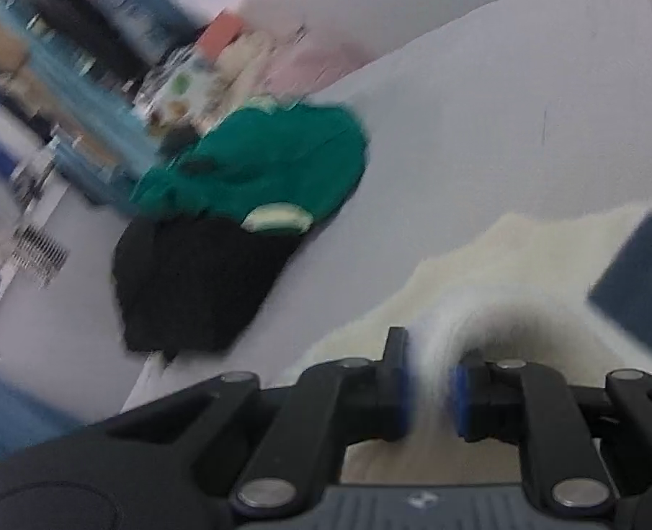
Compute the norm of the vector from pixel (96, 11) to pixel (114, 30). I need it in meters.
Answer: 0.11 m.
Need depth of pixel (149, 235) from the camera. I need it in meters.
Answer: 0.85 m.
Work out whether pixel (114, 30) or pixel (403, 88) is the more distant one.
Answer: Pixel (114, 30).
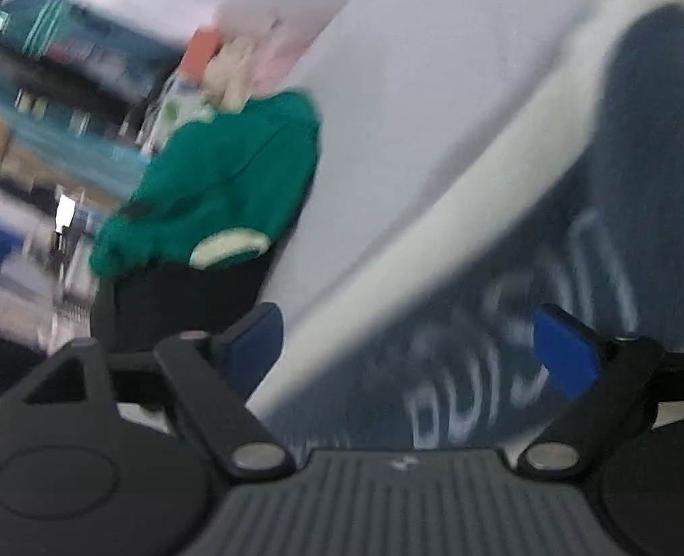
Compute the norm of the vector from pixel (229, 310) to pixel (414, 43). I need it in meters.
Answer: 0.42 m.
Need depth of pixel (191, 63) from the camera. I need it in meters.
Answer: 1.85 m.
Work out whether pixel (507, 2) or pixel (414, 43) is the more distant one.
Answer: Pixel (414, 43).
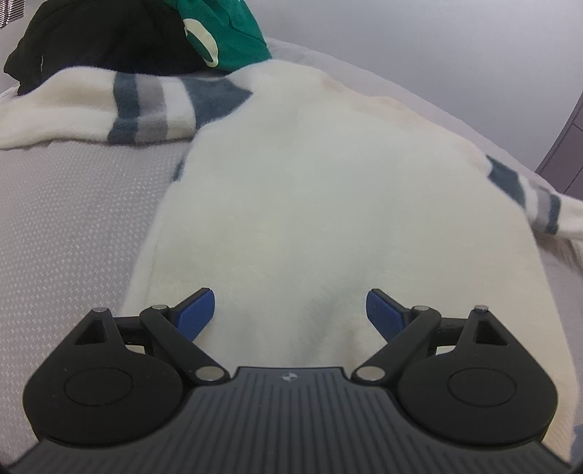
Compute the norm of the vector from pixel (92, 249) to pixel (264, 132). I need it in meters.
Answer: 0.22 m.
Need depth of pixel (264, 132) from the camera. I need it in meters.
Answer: 0.30 m.
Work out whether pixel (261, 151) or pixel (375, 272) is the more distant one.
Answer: Pixel (261, 151).
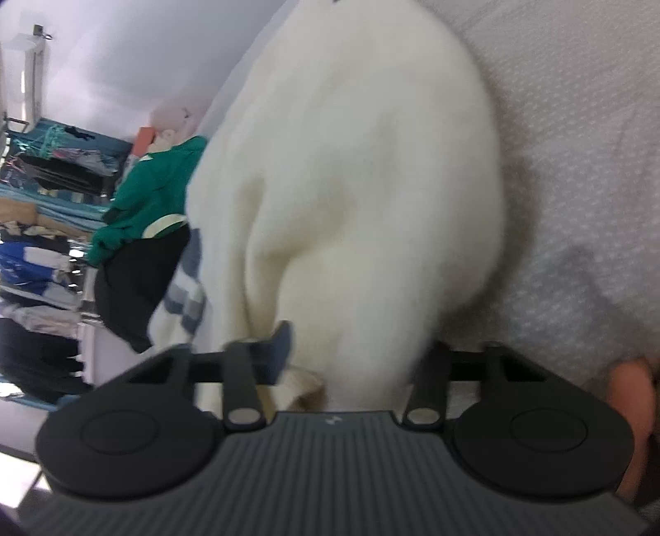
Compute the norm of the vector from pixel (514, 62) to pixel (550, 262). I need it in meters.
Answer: 0.11 m.
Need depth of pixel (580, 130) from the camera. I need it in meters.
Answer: 0.09 m.
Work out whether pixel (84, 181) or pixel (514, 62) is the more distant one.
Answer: Pixel (84, 181).
